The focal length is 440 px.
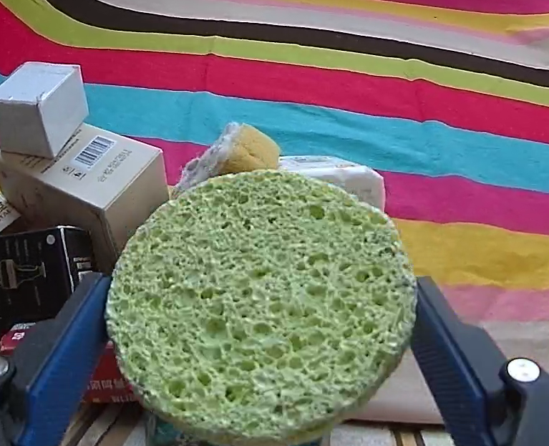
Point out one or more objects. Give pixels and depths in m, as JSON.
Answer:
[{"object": "black box", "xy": [7, 272], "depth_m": 0.172}, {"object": "silver cube", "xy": [37, 109], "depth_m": 0.189}, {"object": "yellow sponge", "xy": [240, 150], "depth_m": 0.201}, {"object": "beige carton", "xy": [89, 182], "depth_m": 0.204}, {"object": "round green sponge", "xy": [261, 308], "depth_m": 0.104}]

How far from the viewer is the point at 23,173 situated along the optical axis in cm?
20.8

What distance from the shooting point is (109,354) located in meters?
0.158

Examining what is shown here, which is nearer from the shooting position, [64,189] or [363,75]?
[64,189]

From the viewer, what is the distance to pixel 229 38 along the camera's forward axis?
416mm

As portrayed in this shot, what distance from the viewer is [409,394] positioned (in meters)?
0.193

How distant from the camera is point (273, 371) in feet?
0.309

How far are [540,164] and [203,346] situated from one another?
31.9 cm

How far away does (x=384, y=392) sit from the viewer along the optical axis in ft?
0.638

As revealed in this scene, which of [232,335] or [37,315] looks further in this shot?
[37,315]

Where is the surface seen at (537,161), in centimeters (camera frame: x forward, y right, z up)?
(31.0, 21.4, 4.3)

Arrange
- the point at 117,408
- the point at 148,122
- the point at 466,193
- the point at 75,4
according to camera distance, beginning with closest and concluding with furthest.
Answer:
the point at 117,408 → the point at 466,193 → the point at 148,122 → the point at 75,4

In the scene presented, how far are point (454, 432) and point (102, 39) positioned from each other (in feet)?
1.509

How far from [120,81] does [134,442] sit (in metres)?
0.305

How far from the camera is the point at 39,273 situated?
6.85 inches

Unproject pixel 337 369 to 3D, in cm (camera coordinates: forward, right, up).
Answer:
(9.3, 1.4, -3.2)

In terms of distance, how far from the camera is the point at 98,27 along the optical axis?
0.424m

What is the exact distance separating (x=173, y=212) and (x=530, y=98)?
0.399 m
